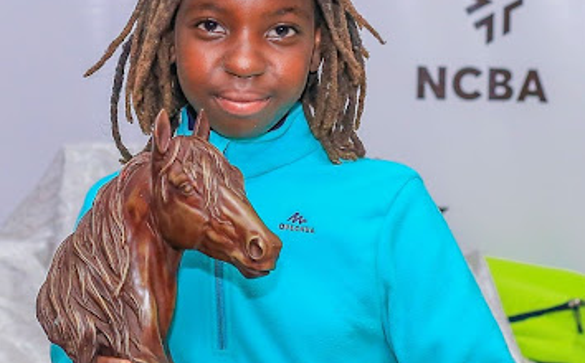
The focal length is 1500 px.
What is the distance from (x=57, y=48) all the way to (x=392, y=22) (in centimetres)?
85

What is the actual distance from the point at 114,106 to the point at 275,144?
163 millimetres

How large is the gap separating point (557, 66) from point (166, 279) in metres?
2.83

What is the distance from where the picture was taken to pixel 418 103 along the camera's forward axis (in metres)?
3.86

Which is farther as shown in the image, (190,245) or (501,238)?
(501,238)

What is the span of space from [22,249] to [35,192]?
30cm

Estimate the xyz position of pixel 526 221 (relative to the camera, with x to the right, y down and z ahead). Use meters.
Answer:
(0.60, 0.10, 3.89)

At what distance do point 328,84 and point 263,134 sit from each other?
0.26ft

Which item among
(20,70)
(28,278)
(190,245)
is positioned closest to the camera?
(190,245)

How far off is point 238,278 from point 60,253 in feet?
0.48

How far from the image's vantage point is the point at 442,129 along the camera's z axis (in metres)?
3.87

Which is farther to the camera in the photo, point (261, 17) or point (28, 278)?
point (28, 278)

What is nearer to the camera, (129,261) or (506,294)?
(129,261)

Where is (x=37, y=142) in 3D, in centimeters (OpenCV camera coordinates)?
(-65, -10, 382)

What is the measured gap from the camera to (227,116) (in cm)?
120

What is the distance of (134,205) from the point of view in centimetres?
115

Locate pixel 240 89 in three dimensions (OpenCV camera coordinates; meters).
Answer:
(-0.04, -0.07, 1.18)

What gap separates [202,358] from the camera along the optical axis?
119 cm

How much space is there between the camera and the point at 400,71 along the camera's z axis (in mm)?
3853

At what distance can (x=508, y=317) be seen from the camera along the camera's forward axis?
353 centimetres

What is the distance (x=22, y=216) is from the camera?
3.49 metres

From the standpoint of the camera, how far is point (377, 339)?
46.3 inches

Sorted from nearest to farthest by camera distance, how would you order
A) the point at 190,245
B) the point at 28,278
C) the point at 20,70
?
1. the point at 190,245
2. the point at 28,278
3. the point at 20,70
